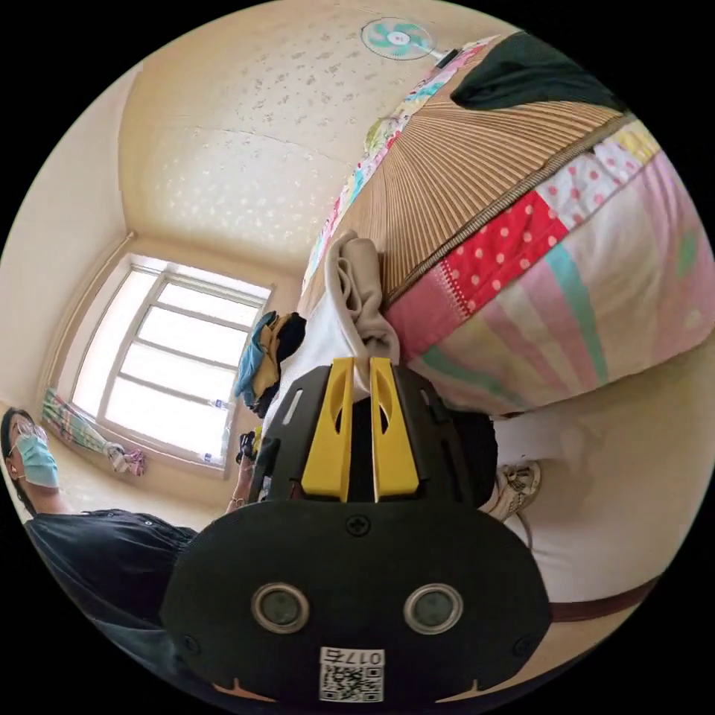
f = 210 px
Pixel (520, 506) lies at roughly 0.4 m from the camera.
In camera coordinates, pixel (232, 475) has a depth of 1.4 m.
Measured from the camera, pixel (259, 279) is 2.0 m away.
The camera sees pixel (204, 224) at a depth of 1.5 m.
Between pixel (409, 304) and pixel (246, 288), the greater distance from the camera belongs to pixel (246, 288).
